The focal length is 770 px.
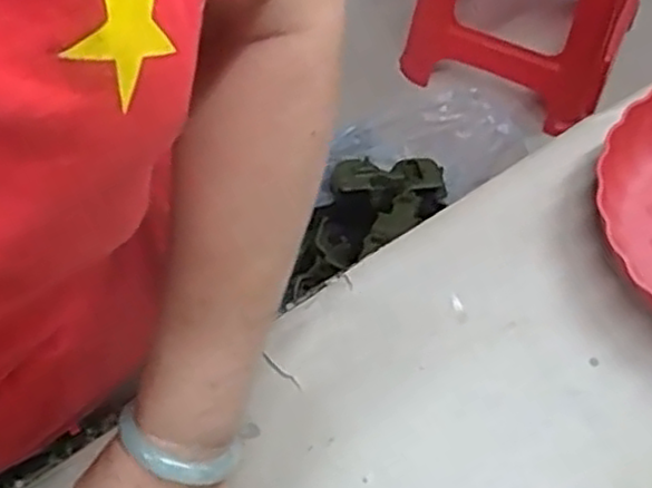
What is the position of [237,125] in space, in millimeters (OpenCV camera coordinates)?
(-38, -50, 337)

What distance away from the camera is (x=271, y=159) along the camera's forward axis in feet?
1.149

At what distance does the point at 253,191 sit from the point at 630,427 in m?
0.348

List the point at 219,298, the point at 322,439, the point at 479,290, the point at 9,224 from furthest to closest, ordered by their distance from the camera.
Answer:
the point at 479,290 > the point at 322,439 > the point at 219,298 > the point at 9,224

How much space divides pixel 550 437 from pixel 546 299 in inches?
4.19

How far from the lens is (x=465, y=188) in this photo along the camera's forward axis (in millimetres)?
1360

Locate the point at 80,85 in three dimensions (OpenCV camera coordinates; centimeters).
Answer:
(-6.4, -4.1, 20.6)

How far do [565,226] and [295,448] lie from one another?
0.900ft

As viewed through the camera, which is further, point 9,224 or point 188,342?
point 188,342

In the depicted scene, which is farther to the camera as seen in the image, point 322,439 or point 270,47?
point 322,439

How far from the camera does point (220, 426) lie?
0.387 metres

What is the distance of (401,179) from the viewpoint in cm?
126.0

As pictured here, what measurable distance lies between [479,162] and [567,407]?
34.09 inches

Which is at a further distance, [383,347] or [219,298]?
[383,347]

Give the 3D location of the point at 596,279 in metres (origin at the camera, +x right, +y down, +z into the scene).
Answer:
(0.209, 0.028, 0.589)

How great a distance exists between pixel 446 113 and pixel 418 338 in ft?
2.858

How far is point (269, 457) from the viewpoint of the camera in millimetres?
521

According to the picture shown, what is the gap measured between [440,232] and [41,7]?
449 millimetres

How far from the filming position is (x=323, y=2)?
0.333 metres

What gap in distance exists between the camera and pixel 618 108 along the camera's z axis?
0.624 metres

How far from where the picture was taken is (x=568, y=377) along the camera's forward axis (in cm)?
55.6

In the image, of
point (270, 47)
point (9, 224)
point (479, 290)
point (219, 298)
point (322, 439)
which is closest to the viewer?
point (9, 224)

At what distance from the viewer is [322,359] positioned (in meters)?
0.558
